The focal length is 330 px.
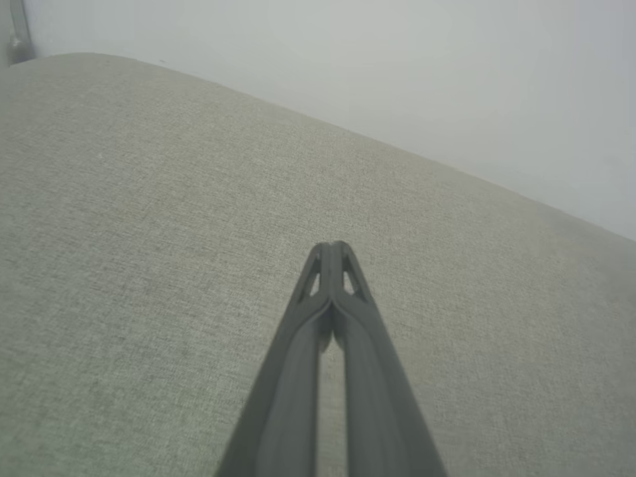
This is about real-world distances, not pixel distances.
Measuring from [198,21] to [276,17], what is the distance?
0.487 ft

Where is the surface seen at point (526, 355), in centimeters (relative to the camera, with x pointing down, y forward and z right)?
(9.0, 23.5, 16.0)

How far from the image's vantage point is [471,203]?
1.267 feet

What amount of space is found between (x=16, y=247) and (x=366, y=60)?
56.7 cm

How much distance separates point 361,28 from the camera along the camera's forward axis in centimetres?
54.3

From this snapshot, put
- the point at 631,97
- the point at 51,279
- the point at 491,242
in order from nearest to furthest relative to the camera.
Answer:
the point at 51,279 → the point at 491,242 → the point at 631,97

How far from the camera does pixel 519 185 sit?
0.666 m

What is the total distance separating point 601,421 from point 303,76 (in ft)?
2.112

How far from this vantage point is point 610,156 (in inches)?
23.29

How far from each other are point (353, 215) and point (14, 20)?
82.5 centimetres

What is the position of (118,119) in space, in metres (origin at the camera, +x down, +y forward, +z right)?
(-0.112, 0.311, -0.186)

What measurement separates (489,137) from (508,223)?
32.8 centimetres

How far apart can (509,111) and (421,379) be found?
0.587 meters

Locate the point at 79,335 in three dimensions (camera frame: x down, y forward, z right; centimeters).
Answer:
(4.9, 17.3, -12.1)

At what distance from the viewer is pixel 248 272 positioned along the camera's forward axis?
22.2cm

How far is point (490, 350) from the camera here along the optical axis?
0.229 meters

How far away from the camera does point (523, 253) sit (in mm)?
332

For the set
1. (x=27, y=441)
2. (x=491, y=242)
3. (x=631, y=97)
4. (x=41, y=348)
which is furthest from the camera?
(x=631, y=97)

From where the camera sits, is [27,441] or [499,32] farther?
[499,32]

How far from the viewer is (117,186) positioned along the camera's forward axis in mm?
246

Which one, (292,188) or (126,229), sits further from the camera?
(292,188)

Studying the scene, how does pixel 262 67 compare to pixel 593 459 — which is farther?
pixel 262 67

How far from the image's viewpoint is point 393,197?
34.1 cm
